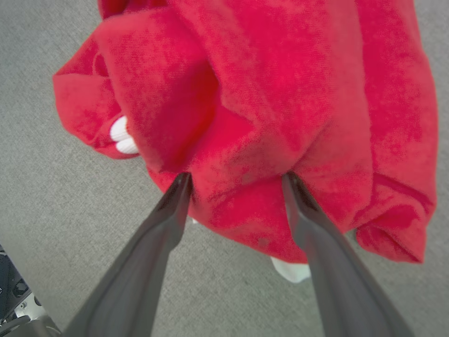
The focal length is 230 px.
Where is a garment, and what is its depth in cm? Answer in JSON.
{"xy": [245, 90], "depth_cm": 7.5}
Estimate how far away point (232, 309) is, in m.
0.134
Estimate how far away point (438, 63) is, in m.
0.140
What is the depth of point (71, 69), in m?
0.117
